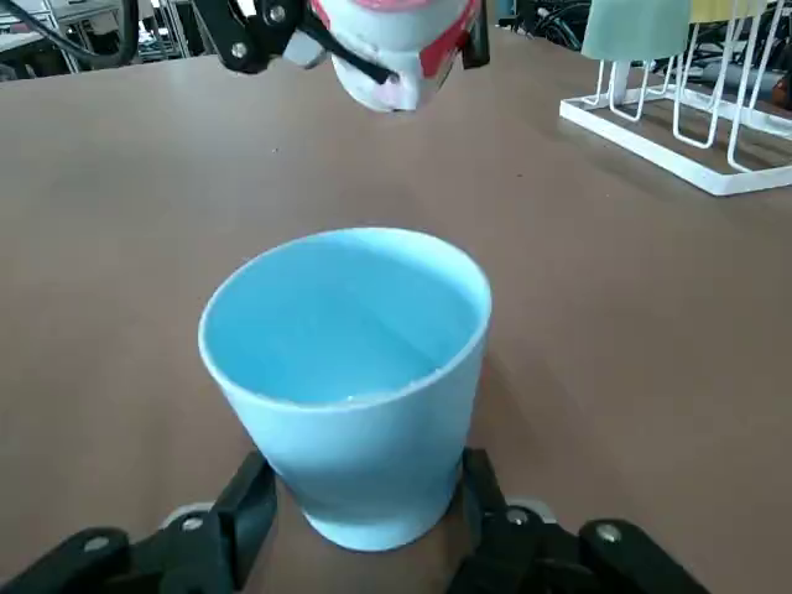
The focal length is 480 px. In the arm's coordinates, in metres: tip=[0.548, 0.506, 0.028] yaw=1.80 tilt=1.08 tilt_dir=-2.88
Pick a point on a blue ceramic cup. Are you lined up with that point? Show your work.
Blue ceramic cup: pixel (342, 340)
Where the gripper would land, going straight down: (378, 507)
Error right in the image: about -0.010 m
Error up in the image: about 0.036 m
Image right, in the arm's axes = (cos(yaw), sin(yaw)) = (cos(1.80), sin(1.80)) = (-0.227, 0.974)
Image up, in the arm's axes = (-sin(yaw), cos(yaw)) = (-0.974, -0.227)
Move = error right * image right + error up * image up = -0.010 * (-0.227, 0.974) + 0.036 * (-0.974, -0.227) = (-0.033, -0.018) m
Target = tip + move = (0.548, 0.506) + (-0.033, -0.018) = (0.515, 0.488) m
Distance to move = sqrt((-0.033)^2 + (-0.018)^2) = 0.038 m
Lined up (within 0.02 m)? 0.038 >= 0.02, so no
